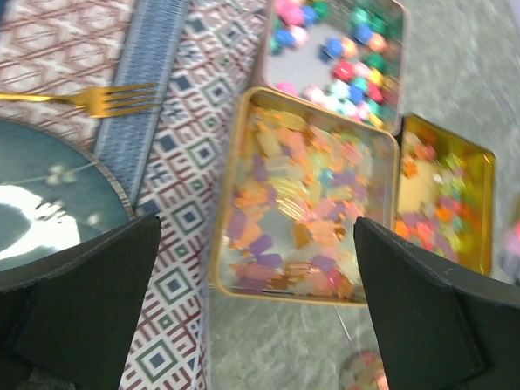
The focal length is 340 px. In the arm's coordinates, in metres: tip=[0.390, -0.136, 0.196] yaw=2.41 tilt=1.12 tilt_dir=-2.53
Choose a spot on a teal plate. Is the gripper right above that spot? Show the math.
Teal plate: pixel (57, 198)
Where the gripper would land: (178, 234)
Gap right in the image: about -0.096 m
Gap up in the image: about 0.024 m
Image right, in the arm's axes = (cos(yaw), sin(yaw)) = (cos(2.41), sin(2.41)) = (-0.744, 0.668)
Image up, in the arm's axes = (-sin(yaw), cos(yaw)) = (-0.668, -0.744)
Move = gap right * image right + gap up * image up = -0.096 * (-0.744, 0.668) + 0.024 * (-0.668, -0.744) = (0.055, -0.082) m
Target = tip + move = (0.390, -0.136) + (0.055, -0.082) = (0.445, -0.218) m
Length of the move = sqrt(0.055^2 + (-0.082)^2) = 0.099 m
Lined up (within 0.02 m)? 0.099 >= 0.02, so no
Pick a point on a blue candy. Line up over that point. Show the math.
Blue candy: pixel (283, 37)
Where the gripper would land: (178, 234)
Gap right in the image: about 0.093 m
Gap up in the image: about 0.212 m
Image right, in the arm's axes = (cos(yaw), sin(yaw)) = (cos(2.41), sin(2.41)) = (-0.744, 0.668)
Image up, in the arm's axes = (-sin(yaw), cos(yaw)) = (-0.668, -0.744)
Move = gap right * image right + gap up * image up = 0.093 * (-0.744, 0.668) + 0.212 * (-0.668, -0.744) = (-0.211, -0.096) m
Target = tip + move = (0.390, -0.136) + (-0.211, -0.096) = (0.179, -0.232) m
Length of the move = sqrt((-0.211)^2 + (-0.096)^2) = 0.232 m
Lined up before moving (within 0.02 m)? 0.232 >= 0.02, so no
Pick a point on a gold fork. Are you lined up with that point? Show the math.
Gold fork: pixel (103, 102)
Where the gripper would land: (178, 234)
Gap right in the image: about -0.073 m
Gap up in the image: about 0.111 m
Image right, in the arm's axes = (cos(yaw), sin(yaw)) = (cos(2.41), sin(2.41)) = (-0.744, 0.668)
Image up, in the arm's axes = (-sin(yaw), cos(yaw)) = (-0.668, -0.744)
Move = gap right * image right + gap up * image up = -0.073 * (-0.744, 0.668) + 0.111 * (-0.668, -0.744) = (-0.020, -0.131) m
Target = tip + move = (0.390, -0.136) + (-0.020, -0.131) = (0.370, -0.267) m
Length of the move = sqrt((-0.020)^2 + (-0.131)^2) = 0.133 m
Lined up (within 0.02 m)? 0.133 >= 0.02, so no
